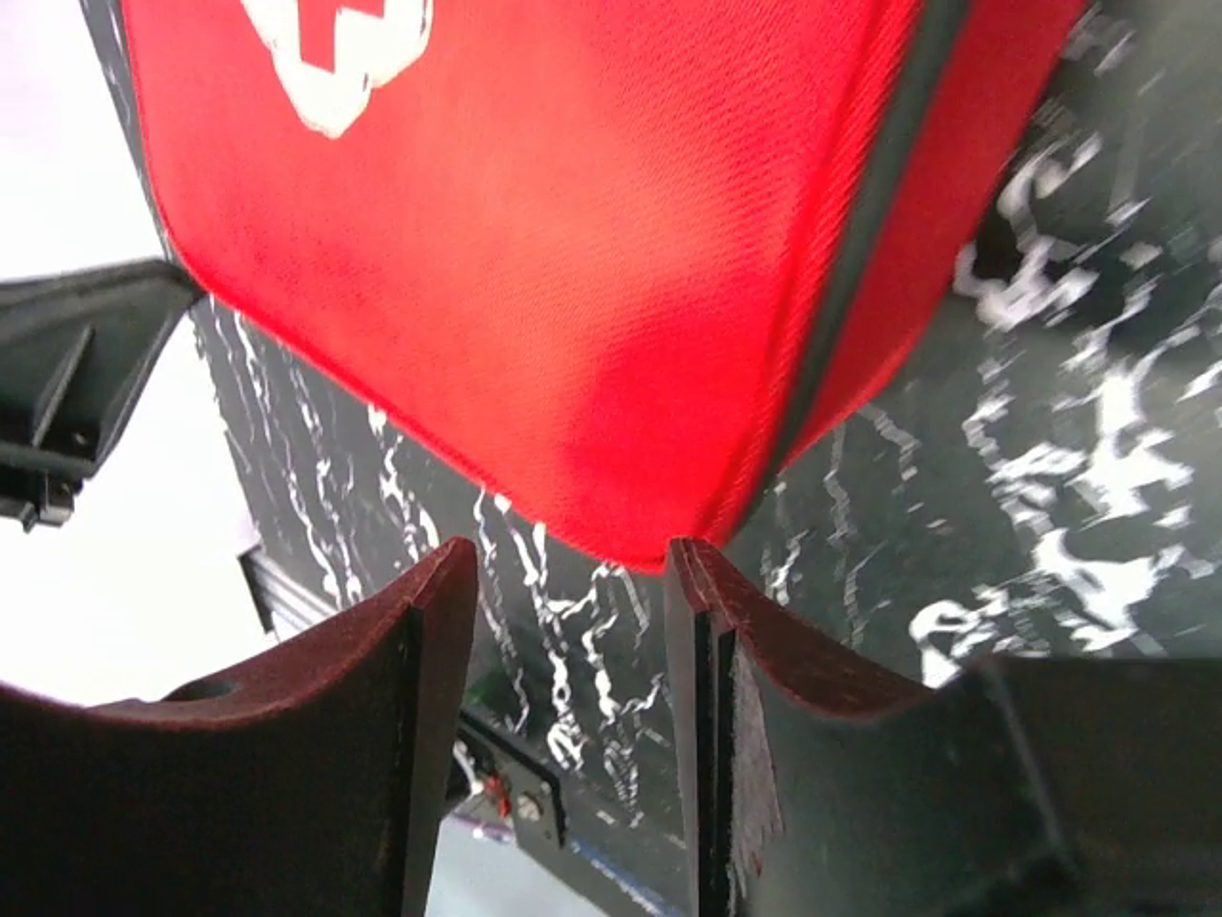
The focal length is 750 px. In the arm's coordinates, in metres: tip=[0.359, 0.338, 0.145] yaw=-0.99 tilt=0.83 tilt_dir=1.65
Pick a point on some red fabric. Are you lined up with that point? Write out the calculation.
Red fabric: at (558, 253)
Where the gripper would land if it went straight down: (650, 502)
Error right in the picture: about -0.026 m
Error up in the picture: about 0.050 m
Picture right, in the arm's axes = (cos(yaw), sin(yaw)) = (cos(-0.99), sin(-0.99)) = (0.549, -0.836)
Picture up, in the arm's axes = (-sin(yaw), cos(yaw)) = (0.836, 0.549)
Move = error right * picture right + error up * picture up = -0.026 * (0.549, -0.836) + 0.050 * (0.836, 0.549) = (0.028, 0.049) m
Target = tip + move = (0.359, 0.338) + (0.028, 0.049) = (0.387, 0.387) m
Length of the move = sqrt(0.028^2 + 0.049^2) = 0.056 m
Lined up (within 0.02 m)? 0.056 >= 0.02, so no
